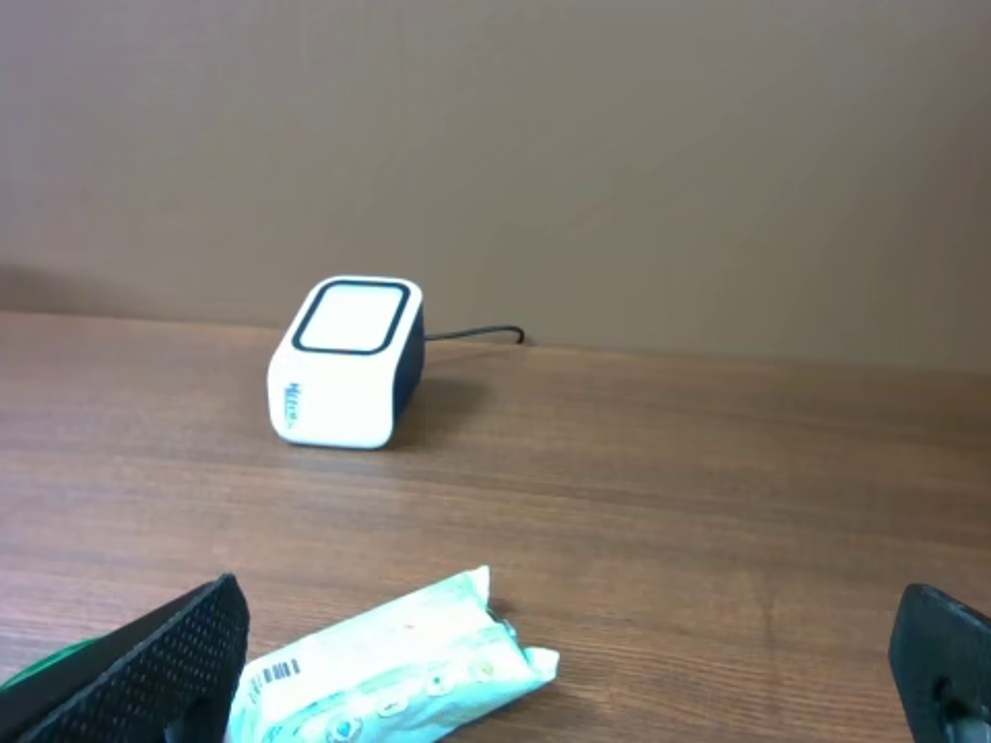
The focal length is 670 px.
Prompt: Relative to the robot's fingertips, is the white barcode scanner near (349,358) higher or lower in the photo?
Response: Higher

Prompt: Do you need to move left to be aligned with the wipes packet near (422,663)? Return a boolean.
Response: True

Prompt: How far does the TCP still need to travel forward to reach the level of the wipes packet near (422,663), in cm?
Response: 12.1 centimeters

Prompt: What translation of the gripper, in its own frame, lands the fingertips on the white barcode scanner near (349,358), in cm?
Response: Left by 15.2 centimeters, down by 11.0 centimeters, forward by 34.4 centimeters

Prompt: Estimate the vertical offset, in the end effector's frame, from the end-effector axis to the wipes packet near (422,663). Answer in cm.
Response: Down by 14.6 centimeters

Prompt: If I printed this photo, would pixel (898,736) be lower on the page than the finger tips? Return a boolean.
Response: True

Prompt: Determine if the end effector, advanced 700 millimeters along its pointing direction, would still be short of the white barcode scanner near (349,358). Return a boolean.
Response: False

